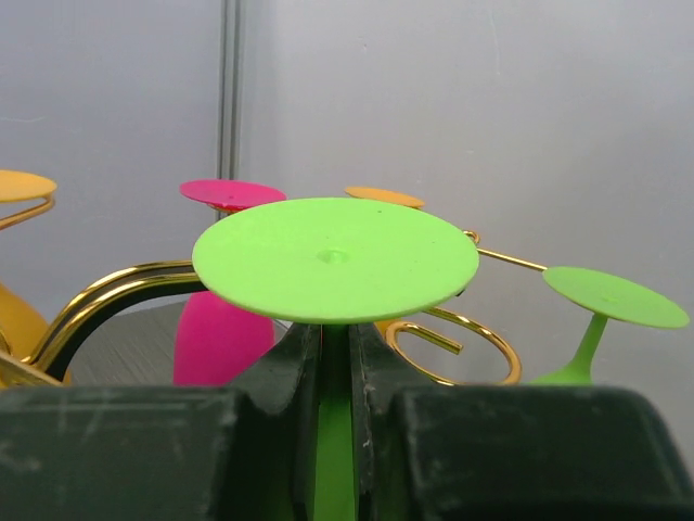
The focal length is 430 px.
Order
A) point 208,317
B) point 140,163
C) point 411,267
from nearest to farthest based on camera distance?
point 411,267
point 208,317
point 140,163

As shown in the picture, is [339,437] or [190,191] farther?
[190,191]

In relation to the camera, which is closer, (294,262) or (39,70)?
(294,262)

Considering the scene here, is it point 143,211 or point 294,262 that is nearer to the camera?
point 294,262

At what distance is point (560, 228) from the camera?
0.407m

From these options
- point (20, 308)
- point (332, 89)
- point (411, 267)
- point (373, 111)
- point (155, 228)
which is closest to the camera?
point (411, 267)

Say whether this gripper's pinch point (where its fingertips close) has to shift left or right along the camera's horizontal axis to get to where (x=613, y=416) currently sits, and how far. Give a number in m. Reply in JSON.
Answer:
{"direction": "right", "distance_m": 0.023}

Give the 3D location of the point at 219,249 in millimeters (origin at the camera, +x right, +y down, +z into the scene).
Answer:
(-32, -4, 111)

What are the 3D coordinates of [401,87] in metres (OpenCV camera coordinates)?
(0.074, -0.216, 0.514)

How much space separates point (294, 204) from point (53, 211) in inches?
25.64

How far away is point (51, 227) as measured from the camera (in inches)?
25.29

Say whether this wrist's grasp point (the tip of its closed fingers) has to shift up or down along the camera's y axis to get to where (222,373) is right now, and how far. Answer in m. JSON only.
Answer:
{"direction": "down", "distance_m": 0.063}

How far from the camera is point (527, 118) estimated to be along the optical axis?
41.5cm

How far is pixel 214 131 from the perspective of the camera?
0.769 meters

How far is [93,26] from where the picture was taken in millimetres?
600

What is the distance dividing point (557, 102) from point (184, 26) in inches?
23.03

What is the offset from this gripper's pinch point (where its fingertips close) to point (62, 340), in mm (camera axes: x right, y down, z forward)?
(-111, 12, 22)

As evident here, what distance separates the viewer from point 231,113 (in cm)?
75.8

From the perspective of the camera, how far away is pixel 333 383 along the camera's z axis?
4.34 inches

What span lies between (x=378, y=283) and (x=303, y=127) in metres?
0.596

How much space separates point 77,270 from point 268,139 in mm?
379

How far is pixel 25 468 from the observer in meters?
0.031

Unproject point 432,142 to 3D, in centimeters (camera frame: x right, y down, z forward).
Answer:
(10.6, -14.3, 49.6)

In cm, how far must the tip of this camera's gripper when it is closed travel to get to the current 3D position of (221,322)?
18.6

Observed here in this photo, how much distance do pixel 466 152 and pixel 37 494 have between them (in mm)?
485

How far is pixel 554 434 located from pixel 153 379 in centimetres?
60.0

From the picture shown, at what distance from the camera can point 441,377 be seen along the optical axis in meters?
0.532
